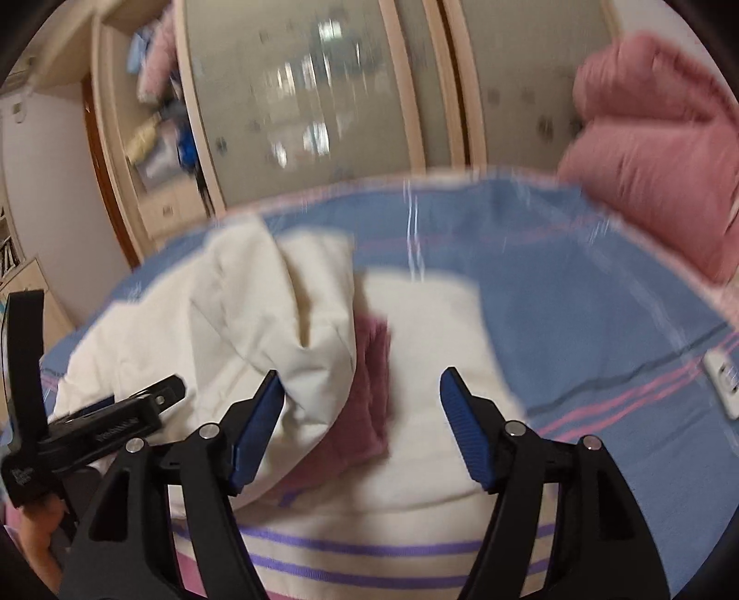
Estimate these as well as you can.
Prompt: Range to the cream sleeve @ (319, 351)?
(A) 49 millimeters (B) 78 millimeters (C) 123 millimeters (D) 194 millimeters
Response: (C)

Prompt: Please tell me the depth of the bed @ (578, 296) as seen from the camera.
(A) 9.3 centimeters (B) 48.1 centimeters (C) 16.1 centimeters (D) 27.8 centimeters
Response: (D)

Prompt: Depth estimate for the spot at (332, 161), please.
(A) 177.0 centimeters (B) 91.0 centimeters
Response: (B)

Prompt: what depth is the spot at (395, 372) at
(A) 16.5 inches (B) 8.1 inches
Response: (B)

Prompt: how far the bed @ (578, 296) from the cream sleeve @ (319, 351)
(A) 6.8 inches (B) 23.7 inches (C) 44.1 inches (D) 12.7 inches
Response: (D)

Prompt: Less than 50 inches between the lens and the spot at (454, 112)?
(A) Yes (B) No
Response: (A)

